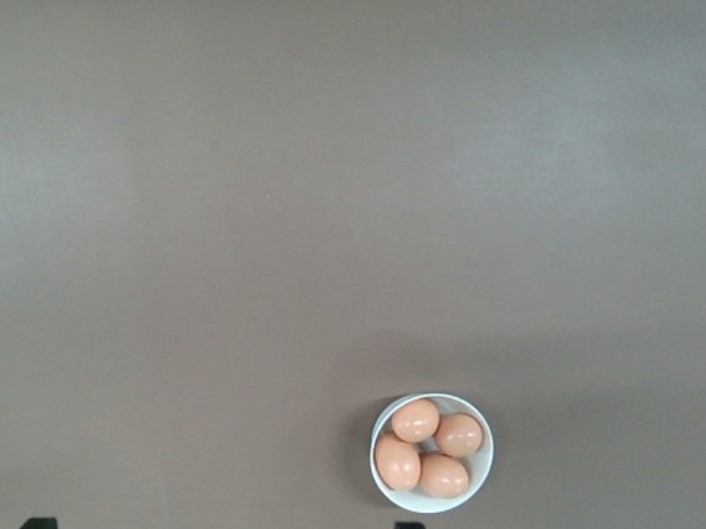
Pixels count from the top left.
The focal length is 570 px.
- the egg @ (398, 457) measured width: 0.041 metres.
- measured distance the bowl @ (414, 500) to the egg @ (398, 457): 0.050 metres.
